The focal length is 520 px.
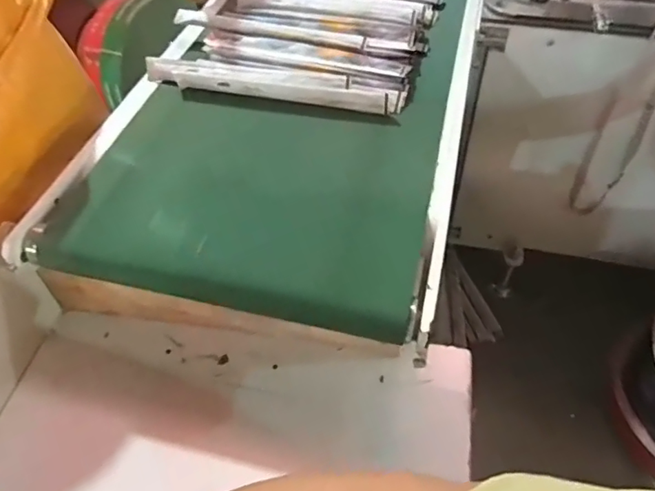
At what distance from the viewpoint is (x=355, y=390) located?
1.871ft

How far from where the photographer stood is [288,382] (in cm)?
58.1

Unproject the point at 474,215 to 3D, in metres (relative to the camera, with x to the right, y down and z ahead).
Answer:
(0.309, -0.064, 1.090)

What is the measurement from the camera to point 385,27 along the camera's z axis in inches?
27.72

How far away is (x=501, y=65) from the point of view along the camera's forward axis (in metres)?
0.834

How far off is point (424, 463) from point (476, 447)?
1.772 feet

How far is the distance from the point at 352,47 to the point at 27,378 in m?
0.572

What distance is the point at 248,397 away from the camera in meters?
0.575

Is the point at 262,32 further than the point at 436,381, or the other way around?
the point at 262,32

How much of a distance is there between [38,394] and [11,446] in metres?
0.058

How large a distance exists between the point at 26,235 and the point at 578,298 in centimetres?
109.6

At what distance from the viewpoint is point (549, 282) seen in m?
1.183

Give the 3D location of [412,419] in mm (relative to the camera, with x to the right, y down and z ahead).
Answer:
(89, 181, 549)

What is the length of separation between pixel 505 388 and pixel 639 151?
0.522 meters

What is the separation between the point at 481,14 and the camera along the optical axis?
0.777 metres

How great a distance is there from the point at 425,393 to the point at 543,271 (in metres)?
0.745

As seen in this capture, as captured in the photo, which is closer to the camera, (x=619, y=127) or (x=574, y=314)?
(x=619, y=127)

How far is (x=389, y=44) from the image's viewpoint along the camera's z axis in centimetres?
68.8

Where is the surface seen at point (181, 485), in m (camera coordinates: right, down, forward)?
(-0.143, 0.235, 0.516)

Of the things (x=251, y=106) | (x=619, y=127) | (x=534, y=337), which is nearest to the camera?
(x=251, y=106)

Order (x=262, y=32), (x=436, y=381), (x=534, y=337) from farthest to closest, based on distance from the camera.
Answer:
(x=534, y=337), (x=262, y=32), (x=436, y=381)

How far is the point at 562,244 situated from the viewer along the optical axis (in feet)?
3.487

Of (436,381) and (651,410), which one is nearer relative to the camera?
(436,381)
